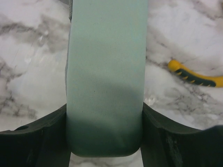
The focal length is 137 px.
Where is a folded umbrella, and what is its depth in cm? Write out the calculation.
Location: (106, 62)
Edges: (65, 76), (144, 79)
Span in the image = √((144 - 65)² + (79 - 76)²) = 79 px
Physical span ≈ 5.9 cm
Depth = focal length · physical span / span in the image = 137 · 5.9 / 79 = 10.2 cm
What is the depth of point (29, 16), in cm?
15.9
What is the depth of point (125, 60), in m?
0.10
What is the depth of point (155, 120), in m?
0.09
